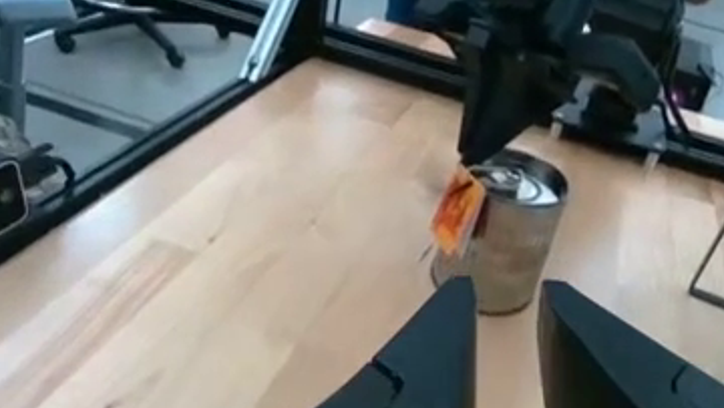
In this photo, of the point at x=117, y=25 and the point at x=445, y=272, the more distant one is the point at x=117, y=25.
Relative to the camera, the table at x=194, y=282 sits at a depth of 431 mm.
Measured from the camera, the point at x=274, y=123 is 623 mm away.
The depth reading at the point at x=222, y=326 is 402 mm.
